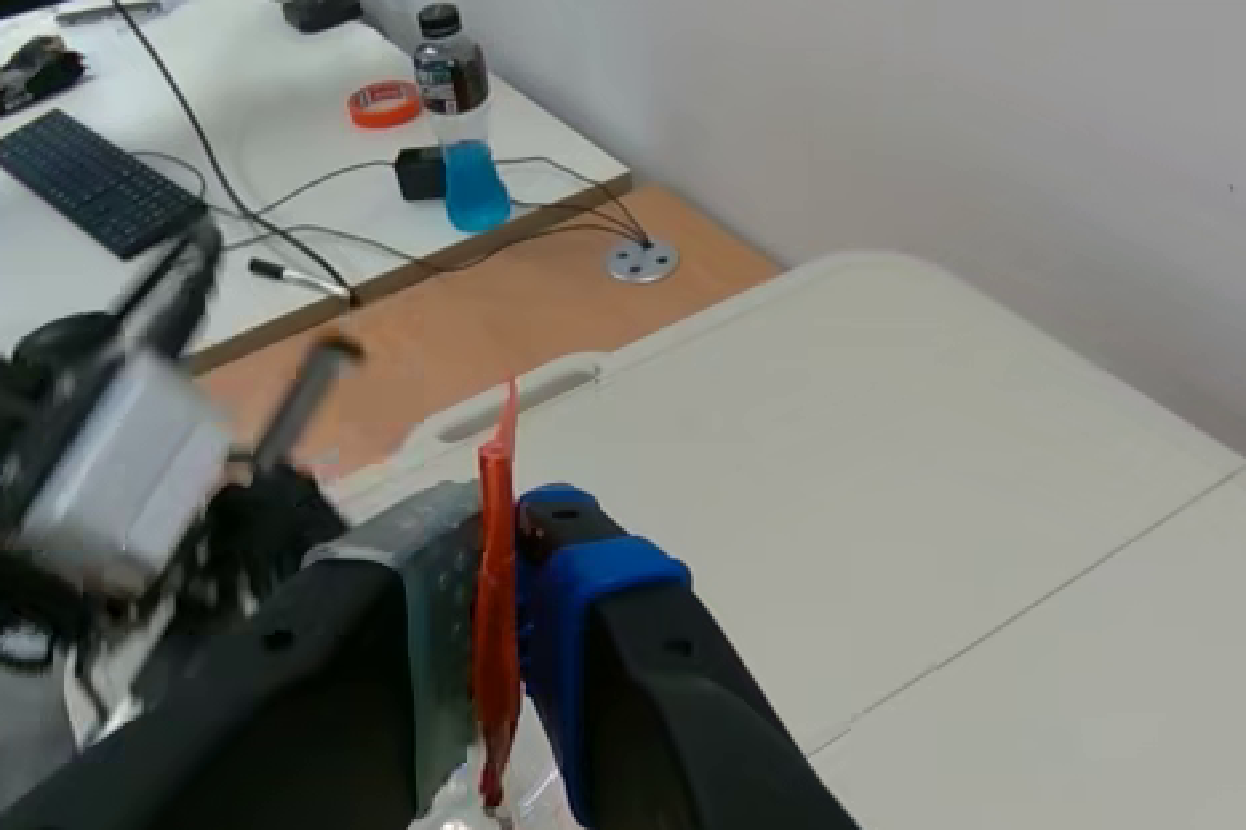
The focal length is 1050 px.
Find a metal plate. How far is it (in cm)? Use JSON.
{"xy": [639, 265], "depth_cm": 106.2}
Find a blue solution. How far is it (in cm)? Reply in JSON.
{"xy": [478, 201], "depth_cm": 111.4}
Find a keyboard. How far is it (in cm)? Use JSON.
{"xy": [70, 166], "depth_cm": 128.5}
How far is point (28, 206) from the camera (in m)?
1.254
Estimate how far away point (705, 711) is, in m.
0.080
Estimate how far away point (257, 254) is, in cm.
112.7
